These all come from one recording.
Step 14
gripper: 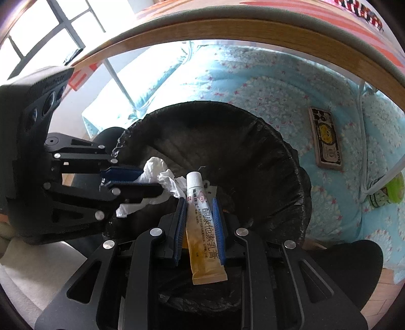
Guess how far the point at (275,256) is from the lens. About 6.3 cm
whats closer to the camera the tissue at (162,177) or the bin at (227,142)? The tissue
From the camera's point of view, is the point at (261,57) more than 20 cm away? Yes
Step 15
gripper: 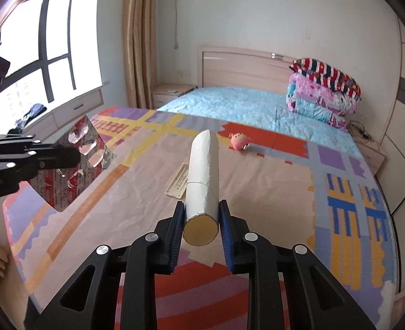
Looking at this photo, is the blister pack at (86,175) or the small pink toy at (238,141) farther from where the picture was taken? The small pink toy
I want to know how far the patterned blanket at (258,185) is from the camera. About 21.6 cm
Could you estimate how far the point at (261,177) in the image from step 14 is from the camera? About 17.3 cm
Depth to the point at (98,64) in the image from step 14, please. About 30.4 cm
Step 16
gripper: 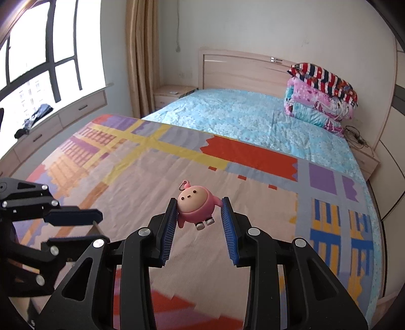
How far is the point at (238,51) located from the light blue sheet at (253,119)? About 96.8 cm
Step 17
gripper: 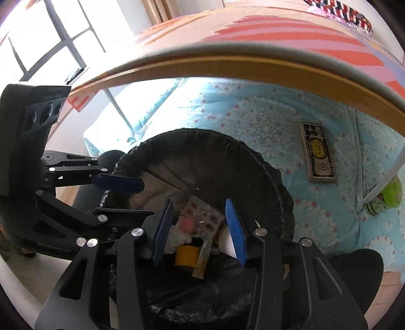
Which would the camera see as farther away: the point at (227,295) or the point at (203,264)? The point at (203,264)
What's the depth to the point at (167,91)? About 57.8 cm
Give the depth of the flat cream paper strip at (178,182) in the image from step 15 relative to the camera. About 22.4 cm
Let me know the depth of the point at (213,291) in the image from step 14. About 12.6 cm
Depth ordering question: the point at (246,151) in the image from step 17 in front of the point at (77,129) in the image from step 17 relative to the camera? Yes
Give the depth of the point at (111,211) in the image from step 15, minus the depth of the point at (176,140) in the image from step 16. -12.7 cm
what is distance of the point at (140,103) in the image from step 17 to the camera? About 58.9 cm
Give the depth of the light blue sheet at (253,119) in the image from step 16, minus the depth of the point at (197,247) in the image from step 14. 89.7 cm
